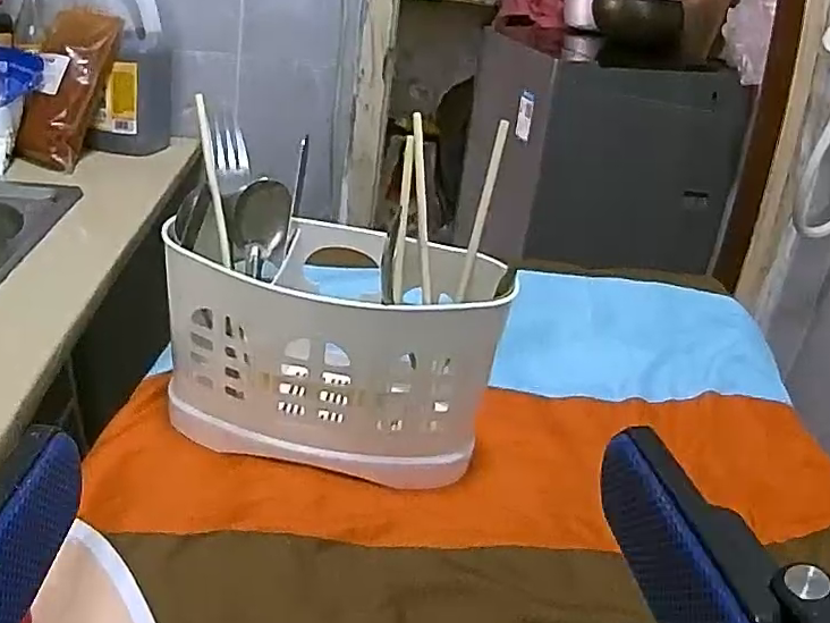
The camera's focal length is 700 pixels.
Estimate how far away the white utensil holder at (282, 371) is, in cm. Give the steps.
Physical span ~ 17.6 cm
Edge pixels: (170, 314), (486, 379)
Span in the image = sqrt((486 - 170)**2 + (379 - 314)**2) = 323 px
Depth = focal length * physical span / span in the image = 700 * 17.6 / 323 = 38.1 cm
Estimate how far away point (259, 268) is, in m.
0.399
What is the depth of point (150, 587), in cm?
30.0
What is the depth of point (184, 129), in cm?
95.9
